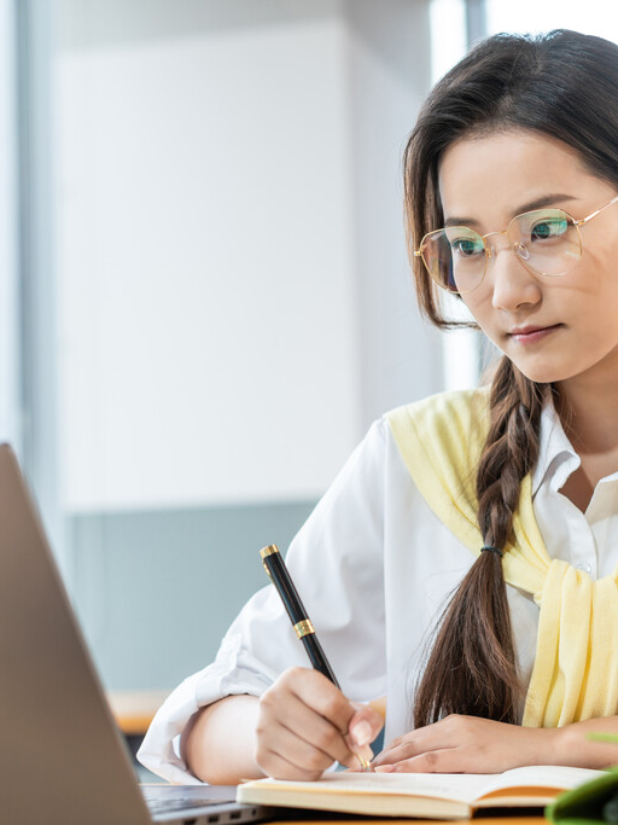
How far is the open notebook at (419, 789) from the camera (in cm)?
85.8
